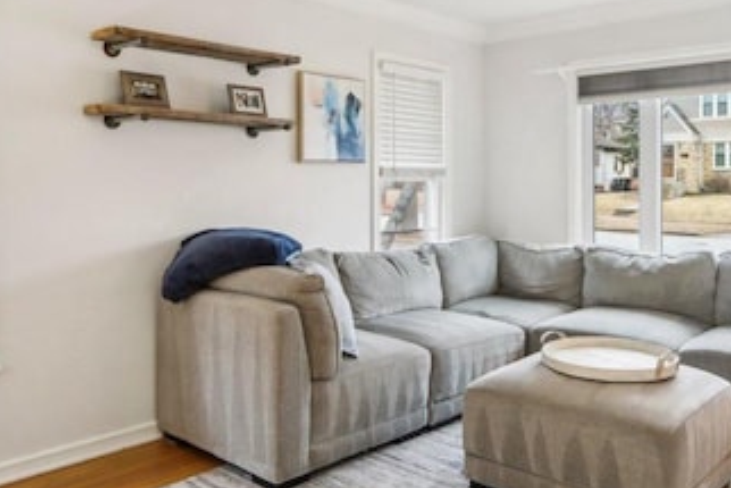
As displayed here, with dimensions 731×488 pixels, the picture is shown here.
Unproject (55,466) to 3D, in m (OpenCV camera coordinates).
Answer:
(-1.34, 0.95, 3.25)

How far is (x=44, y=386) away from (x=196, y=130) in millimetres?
1365

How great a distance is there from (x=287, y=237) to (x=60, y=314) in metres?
1.13

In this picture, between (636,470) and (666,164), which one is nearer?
(636,470)

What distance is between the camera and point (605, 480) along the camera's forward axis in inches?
101

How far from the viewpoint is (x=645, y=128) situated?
15.3 ft

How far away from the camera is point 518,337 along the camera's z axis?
405 cm

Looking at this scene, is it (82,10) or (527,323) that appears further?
(527,323)

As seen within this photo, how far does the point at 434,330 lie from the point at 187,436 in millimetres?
1311

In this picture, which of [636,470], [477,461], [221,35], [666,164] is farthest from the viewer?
[666,164]

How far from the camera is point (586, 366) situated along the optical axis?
2.84m

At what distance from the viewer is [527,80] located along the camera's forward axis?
16.9 feet

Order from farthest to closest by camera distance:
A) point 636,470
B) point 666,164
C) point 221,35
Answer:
point 666,164, point 221,35, point 636,470

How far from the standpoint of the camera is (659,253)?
4.68 meters

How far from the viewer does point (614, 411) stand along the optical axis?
2.57 metres

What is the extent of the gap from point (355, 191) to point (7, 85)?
2.11 m

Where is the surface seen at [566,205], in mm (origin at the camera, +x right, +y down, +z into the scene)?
(1405, -281, 5004)

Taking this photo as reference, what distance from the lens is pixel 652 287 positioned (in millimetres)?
4195

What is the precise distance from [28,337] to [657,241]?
12.1ft

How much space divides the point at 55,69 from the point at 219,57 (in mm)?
832

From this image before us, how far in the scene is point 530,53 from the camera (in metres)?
5.11

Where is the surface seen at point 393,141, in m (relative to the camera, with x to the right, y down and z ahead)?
(0.19, -0.69, 4.75)

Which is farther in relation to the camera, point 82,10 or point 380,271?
point 380,271
